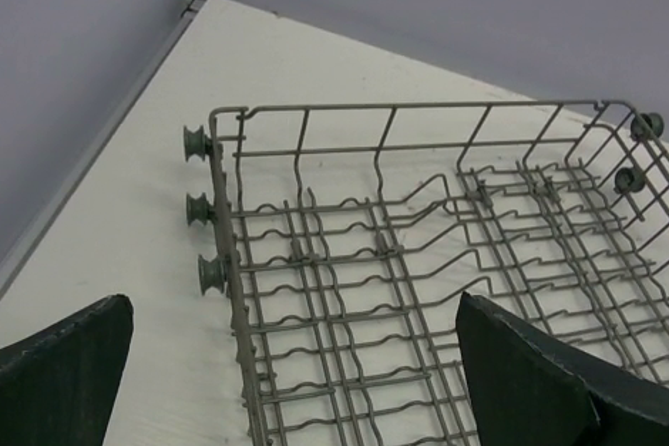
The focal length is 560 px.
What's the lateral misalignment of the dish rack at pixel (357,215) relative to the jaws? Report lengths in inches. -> right by 1.8 in
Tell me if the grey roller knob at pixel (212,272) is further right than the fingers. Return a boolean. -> false
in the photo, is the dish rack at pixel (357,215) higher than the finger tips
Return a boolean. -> true
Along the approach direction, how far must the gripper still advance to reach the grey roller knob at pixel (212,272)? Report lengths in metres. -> 0.164 m
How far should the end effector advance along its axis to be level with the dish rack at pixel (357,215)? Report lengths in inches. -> 11.8 in
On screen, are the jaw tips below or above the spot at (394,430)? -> above
